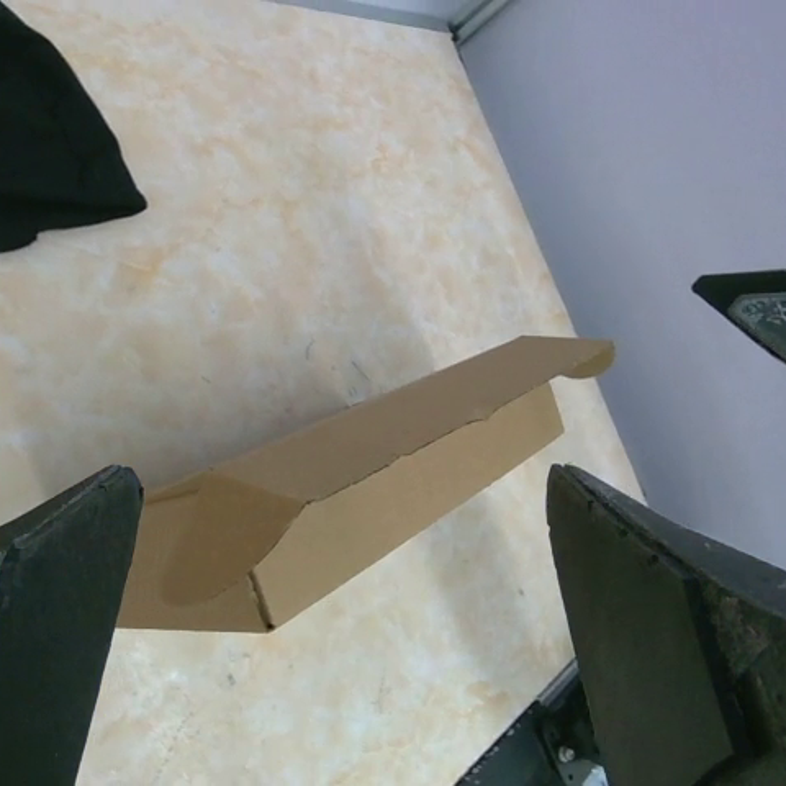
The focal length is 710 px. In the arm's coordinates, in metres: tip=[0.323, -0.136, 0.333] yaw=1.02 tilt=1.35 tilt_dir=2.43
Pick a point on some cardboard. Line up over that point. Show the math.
Cardboard: pixel (264, 531)
Where the gripper would land: (7, 628)
Gap right in the image ≈ 0.036 m
Gap up in the image ≈ 0.015 m
Image right, in the arm's axes = (cos(yaw), sin(yaw)) = (cos(1.02), sin(1.02)) = (0.523, 0.852)
Image up, in the arm's axes = (-sin(yaw), cos(yaw)) = (-0.852, 0.523)
Move = gap right × image right + gap up × image up = 0.036 × (0.523, 0.852) + 0.015 × (-0.852, 0.523) = (0.006, 0.039) m
Target = tip + move = (0.323, -0.136) + (0.006, 0.039) = (0.329, -0.097) m
Distance to move = √(0.006² + 0.039²) = 0.039 m
Already lined up (within 0.02 m)? 0.039 ≥ 0.02, so no
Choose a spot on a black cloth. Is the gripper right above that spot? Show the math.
Black cloth: pixel (23, 176)
Where the gripper would land: (7, 628)
Gap right in the image ≈ -0.047 m (as if seen from straight overhead; perspective puts the point's pixel right of the landing spot)
Gap up in the image ≈ 0.273 m
Image right, in the arm's axes = (cos(yaw), sin(yaw)) = (cos(1.02), sin(1.02)) = (0.523, 0.852)
Image up, in the arm's axes = (-sin(yaw), cos(yaw)) = (-0.852, 0.523)
Move = gap right × image right + gap up × image up = -0.047 × (0.523, 0.852) + 0.273 × (-0.852, 0.523) = (-0.257, 0.103) m
Target = tip + move = (0.323, -0.136) + (-0.257, 0.103) = (0.066, -0.033) m
Distance to move = √((-0.257)² + 0.103²) = 0.277 m
Lined up (within 0.02 m)? 0.277 ≥ 0.02, so no
